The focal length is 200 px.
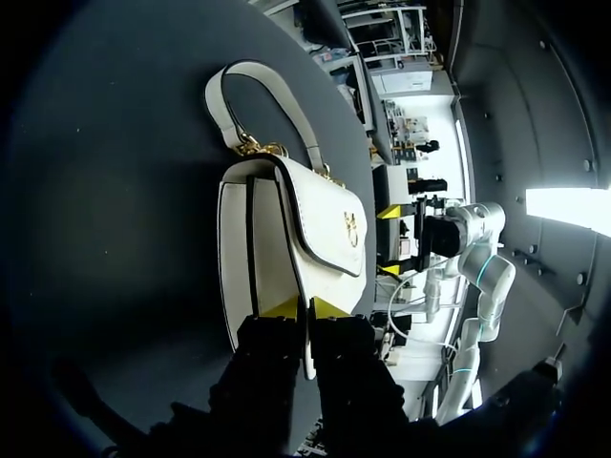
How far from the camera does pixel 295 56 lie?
0.23 meters

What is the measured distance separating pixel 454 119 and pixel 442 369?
22.549 feet

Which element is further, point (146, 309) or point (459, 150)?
point (459, 150)

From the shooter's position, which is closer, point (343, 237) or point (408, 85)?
point (343, 237)

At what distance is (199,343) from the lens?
4.24 inches

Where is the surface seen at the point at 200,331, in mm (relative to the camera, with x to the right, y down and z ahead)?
(-71, 71, 111)

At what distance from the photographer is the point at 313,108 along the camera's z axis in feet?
0.91

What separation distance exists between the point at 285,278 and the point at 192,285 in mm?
61

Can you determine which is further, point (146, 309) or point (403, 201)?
point (403, 201)

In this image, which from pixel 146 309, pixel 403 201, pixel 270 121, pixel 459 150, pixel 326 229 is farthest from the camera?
pixel 459 150

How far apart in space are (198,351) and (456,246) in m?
0.38

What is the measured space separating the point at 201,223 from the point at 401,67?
4645 mm

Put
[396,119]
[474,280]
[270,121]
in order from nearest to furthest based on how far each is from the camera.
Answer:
[270,121] < [474,280] < [396,119]

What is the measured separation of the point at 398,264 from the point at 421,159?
4845mm

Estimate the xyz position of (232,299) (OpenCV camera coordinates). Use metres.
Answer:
(-0.051, 0.050, 0.128)

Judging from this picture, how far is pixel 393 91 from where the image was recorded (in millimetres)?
3534

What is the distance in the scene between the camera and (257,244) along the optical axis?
0.12 m

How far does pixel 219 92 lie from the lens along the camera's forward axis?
0.11m

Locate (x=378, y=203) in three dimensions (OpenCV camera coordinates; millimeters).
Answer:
(546, -175, 1431)

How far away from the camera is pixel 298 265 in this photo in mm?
106

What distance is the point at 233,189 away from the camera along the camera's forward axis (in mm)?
128

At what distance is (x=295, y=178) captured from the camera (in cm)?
11.0

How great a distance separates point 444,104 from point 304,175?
569.8cm
